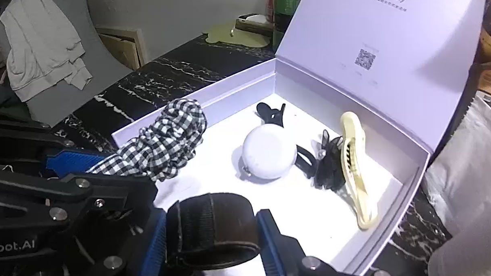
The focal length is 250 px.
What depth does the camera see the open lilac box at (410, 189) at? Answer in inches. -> 6.4 inches
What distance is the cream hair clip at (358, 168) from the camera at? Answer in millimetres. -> 200 millimetres
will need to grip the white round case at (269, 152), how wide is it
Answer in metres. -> 0.051 metres
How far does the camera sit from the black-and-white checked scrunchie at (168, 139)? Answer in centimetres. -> 13.9 centimetres
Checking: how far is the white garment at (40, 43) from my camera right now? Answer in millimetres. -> 700 millimetres
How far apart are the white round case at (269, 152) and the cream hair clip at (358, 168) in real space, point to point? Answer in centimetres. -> 8.7 centimetres
